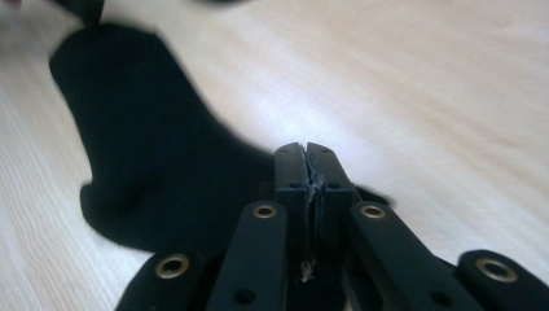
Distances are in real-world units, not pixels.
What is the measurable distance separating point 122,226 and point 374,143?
145 mm

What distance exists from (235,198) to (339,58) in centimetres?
12.2

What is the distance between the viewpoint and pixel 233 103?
0.185 metres

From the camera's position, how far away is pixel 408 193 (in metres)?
0.149

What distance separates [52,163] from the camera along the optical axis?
0.172 metres

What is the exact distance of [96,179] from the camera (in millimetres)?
163

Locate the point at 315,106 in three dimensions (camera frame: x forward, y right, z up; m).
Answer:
(0.179, 0.026, 0.031)

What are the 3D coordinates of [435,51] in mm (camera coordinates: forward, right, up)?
(195, 113, 72)

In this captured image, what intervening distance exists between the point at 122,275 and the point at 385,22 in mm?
237

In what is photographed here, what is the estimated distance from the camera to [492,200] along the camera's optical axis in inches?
5.69

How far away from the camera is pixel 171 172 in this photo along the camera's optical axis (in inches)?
6.37

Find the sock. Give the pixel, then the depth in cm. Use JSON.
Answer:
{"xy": [149, 162], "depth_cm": 16.5}

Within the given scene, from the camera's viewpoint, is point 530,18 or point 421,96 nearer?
point 421,96

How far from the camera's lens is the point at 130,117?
183 millimetres

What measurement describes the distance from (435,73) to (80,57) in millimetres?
253

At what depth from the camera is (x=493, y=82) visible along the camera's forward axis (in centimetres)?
17.9

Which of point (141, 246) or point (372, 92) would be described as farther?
point (372, 92)

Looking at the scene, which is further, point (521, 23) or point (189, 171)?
point (521, 23)
